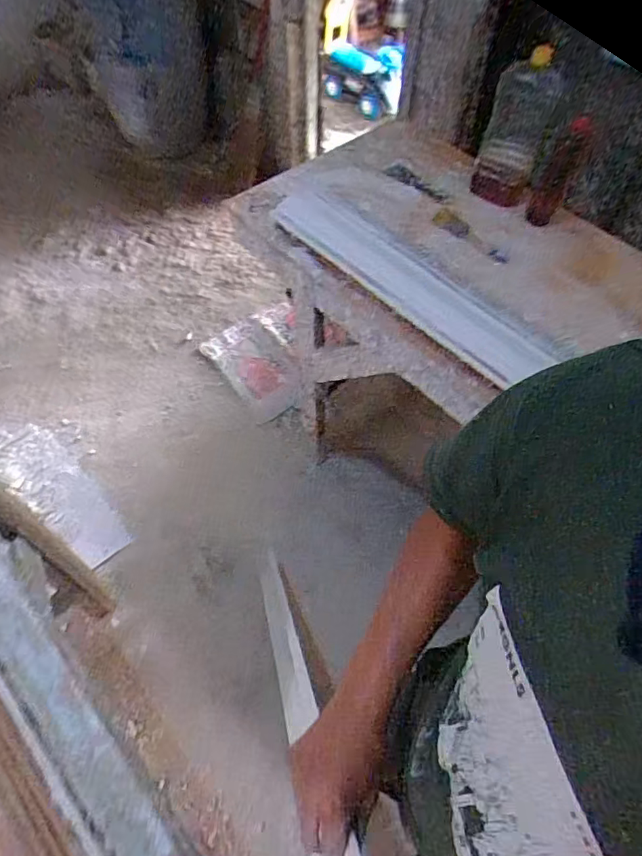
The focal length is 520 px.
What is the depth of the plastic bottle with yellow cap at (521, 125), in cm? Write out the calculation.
Edge pixels: (546, 44), (487, 201)
Real size ≈ 34.9 cm
Size in the image = √((546 - 487)² + (201 - 44)²) = 168 px
Distance = focal length × real size / size in the image = 520 × 34.9 / 168 = 108.0 cm
